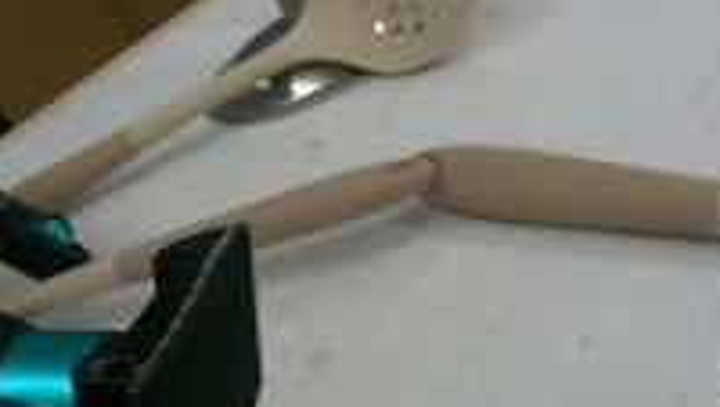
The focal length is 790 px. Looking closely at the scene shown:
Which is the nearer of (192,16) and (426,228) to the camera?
(426,228)

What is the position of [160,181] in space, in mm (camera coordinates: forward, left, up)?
(408, 101, 10)

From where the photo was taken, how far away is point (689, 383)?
0.18 m

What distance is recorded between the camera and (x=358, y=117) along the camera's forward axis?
1.215ft

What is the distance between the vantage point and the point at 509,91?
0.33 meters

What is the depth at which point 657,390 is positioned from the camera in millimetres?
181

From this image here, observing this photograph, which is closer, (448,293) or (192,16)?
(448,293)

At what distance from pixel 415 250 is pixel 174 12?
75.98 inches

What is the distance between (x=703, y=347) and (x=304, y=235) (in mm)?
145

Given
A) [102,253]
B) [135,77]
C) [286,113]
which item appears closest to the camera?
[102,253]

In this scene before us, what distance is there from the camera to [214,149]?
412 mm

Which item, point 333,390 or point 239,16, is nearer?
point 333,390

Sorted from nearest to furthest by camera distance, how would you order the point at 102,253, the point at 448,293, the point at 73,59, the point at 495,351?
the point at 495,351, the point at 448,293, the point at 102,253, the point at 73,59

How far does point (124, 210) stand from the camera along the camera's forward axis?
1.310 feet

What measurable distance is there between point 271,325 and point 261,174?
0.11 metres

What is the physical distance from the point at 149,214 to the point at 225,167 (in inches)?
1.66

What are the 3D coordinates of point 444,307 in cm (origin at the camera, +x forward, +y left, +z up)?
(23.8, -2.6, -3.2)

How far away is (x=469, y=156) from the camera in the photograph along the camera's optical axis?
262mm

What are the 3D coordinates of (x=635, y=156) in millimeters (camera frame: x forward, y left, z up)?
(256, -92, 16)

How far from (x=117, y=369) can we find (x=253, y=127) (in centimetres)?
34.5

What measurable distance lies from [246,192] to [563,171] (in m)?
0.17

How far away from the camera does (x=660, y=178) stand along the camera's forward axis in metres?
0.22

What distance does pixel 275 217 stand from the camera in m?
0.28
